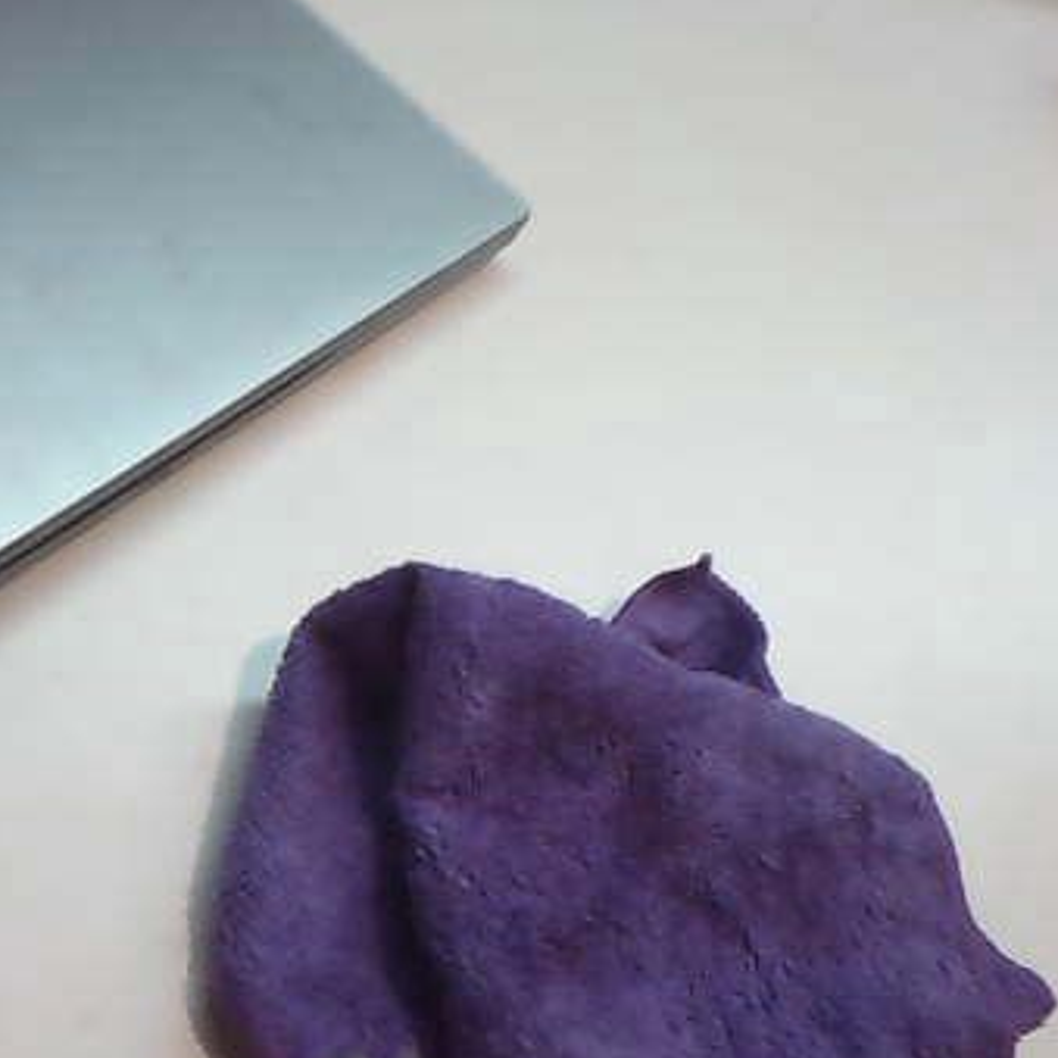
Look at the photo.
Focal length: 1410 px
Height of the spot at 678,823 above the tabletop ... 2.4 centimetres
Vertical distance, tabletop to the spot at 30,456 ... 1.9 centimetres
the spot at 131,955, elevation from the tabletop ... 0.0 centimetres
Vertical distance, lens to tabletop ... 25.0 centimetres
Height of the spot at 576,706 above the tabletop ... 3.3 centimetres
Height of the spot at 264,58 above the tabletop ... 2.0 centimetres
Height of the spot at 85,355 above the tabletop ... 1.9 centimetres
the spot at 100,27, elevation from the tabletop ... 2.0 centimetres
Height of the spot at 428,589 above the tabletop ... 4.5 centimetres
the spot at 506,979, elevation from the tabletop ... 2.7 centimetres
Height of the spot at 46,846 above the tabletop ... 0.0 centimetres
